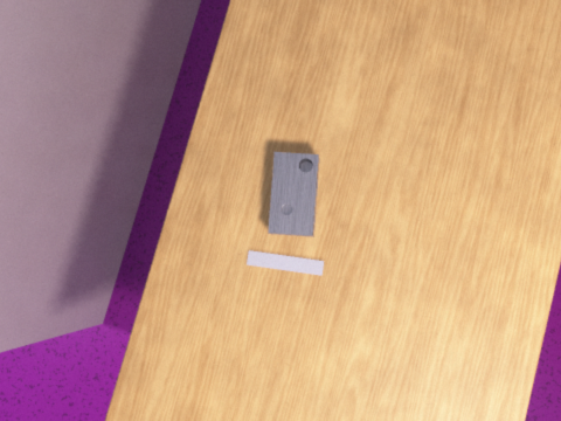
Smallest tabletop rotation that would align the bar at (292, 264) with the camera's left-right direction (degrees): 9 deg
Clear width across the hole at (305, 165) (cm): 2 cm
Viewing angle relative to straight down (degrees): 8 deg
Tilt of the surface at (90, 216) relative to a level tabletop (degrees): 90 deg
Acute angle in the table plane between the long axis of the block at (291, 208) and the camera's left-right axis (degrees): 86 deg
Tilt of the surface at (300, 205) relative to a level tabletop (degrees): 0 deg
